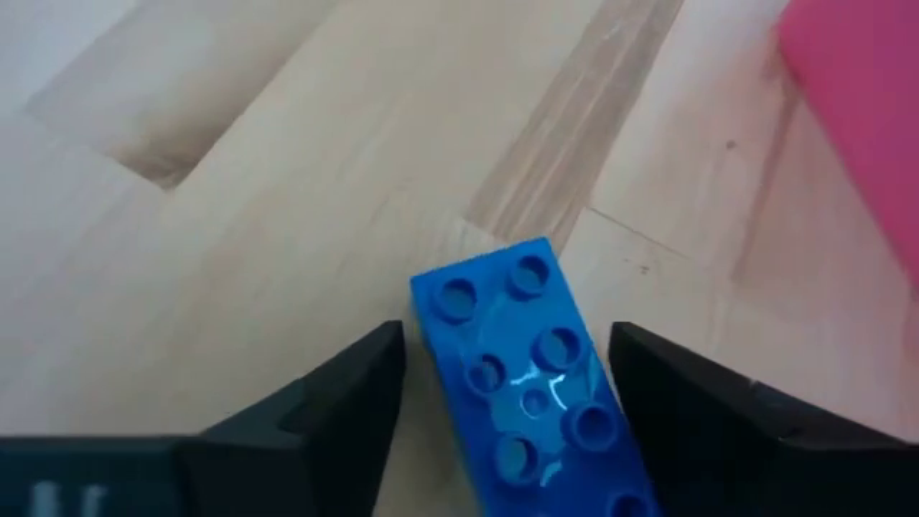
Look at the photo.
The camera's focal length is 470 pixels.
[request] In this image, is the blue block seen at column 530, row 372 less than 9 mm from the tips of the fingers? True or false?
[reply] false
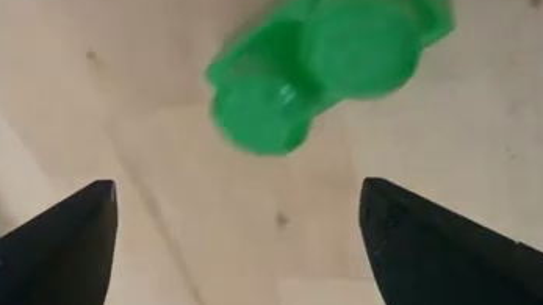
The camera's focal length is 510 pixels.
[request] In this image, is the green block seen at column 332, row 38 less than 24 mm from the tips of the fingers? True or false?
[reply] false
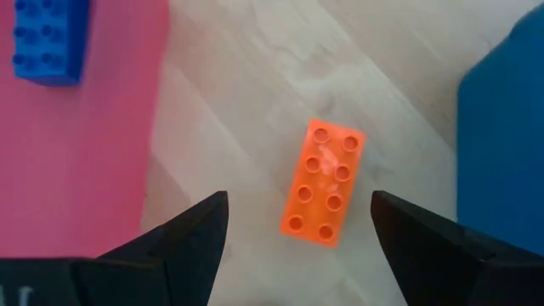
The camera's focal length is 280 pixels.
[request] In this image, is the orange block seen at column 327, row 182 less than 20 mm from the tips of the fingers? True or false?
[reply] false
